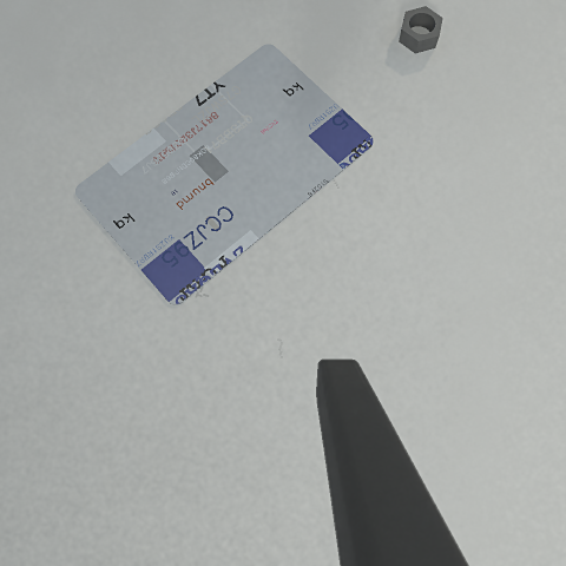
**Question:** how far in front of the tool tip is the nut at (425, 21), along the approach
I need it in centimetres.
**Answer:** The remaining forward travel before the fingers are even with the nut at (425, 21) is 15.1 centimetres.

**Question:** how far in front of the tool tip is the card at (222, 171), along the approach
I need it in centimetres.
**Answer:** The remaining forward travel before the fingers are even with the card at (222, 171) is 11.7 centimetres.

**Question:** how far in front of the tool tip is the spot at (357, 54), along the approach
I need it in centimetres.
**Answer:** The remaining forward travel before the fingers are even with the spot at (357, 54) is 14.6 centimetres.

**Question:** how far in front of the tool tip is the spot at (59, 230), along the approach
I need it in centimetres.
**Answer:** The remaining forward travel before the fingers are even with the spot at (59, 230) is 10.7 centimetres.

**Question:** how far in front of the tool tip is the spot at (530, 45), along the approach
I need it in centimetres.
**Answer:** The remaining forward travel before the fingers are even with the spot at (530, 45) is 14.6 centimetres.

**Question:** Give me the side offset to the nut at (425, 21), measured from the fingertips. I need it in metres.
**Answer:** Centering the tool tip on the nut at (425, 21) calls for a sideways translation of 0.080 metres right.

